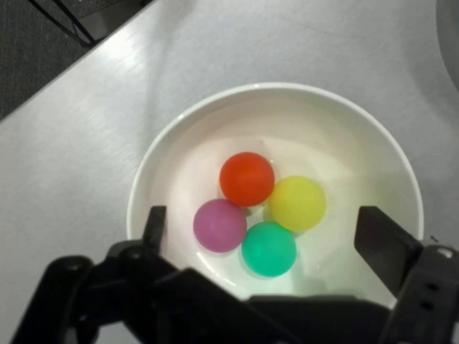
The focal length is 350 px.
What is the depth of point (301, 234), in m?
0.27
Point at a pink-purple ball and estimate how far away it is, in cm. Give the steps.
Location: (220, 226)
Edge pixels: (196, 212), (242, 240)
Size in the image = √((242 - 196)² + (240 - 212)²) = 54 px
Physical size ≈ 3.8 cm
Distance from the camera = focal length × physical size / size in the image = 350 × 3.8 / 54 = 24.6 cm
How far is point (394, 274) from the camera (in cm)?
12.9
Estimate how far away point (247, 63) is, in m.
0.27
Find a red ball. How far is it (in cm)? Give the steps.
Location: (246, 179)
Edge pixels: (221, 189), (273, 169)
Size in the image = √((273 - 221)² + (189 - 169)²) = 56 px
Physical size ≈ 3.9 cm
Distance from the camera = focal length × physical size / size in the image = 350 × 3.9 / 56 = 24.4 cm
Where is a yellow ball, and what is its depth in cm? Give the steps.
Location: (297, 203)
Edge pixels: (273, 191), (323, 216)
Size in the image = √((323 - 273)² + (216 - 191)²) = 56 px
Physical size ≈ 3.7 cm
Distance from the camera = focal length × physical size / size in the image = 350 × 3.7 / 56 = 23.1 cm
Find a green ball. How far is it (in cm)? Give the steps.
Location: (269, 248)
Edge pixels: (245, 238), (294, 262)
Size in the image = √((294 - 245)² + (262 - 238)²) = 55 px
Physical size ≈ 3.7 cm
Distance from the camera = focal length × physical size / size in the image = 350 × 3.7 / 55 = 23.5 cm
